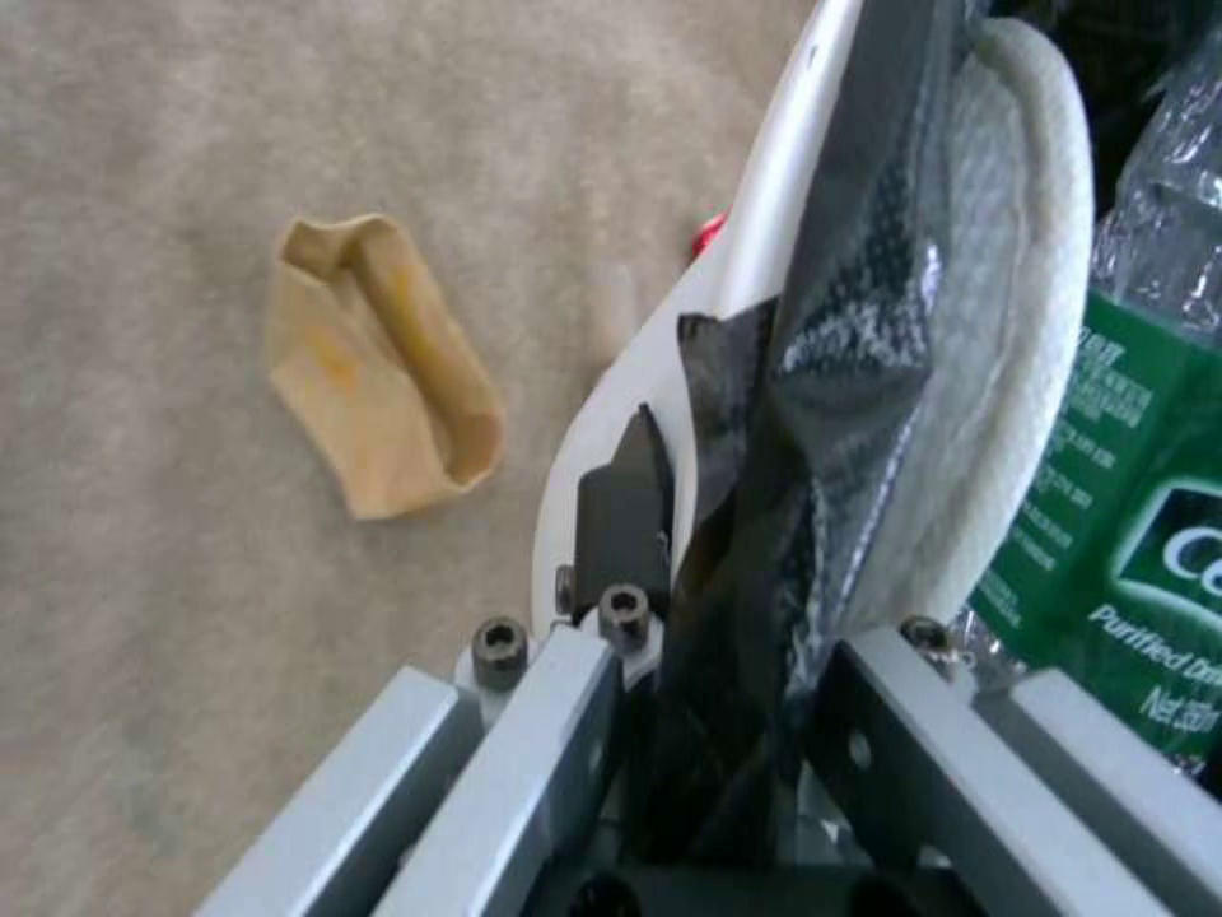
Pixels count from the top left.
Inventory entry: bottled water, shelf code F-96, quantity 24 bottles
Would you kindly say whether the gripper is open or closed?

Closed on something black

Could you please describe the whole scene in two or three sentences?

A gripper with white, curved fingers and grey metal linkages is holding a shiny black piece of plastic-like material. To its left, a crumpled tan piece with yellow-orange stains lies on a mottled beige surface. To its right is a clear plastic bottle with a green label, and a small bit of something red peeks out from behind the left finger.

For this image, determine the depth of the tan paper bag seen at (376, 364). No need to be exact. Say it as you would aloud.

forty-four centimetres

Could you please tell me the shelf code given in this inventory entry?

F-96

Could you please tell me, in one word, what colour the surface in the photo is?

Beige

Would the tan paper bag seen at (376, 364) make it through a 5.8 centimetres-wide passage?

no

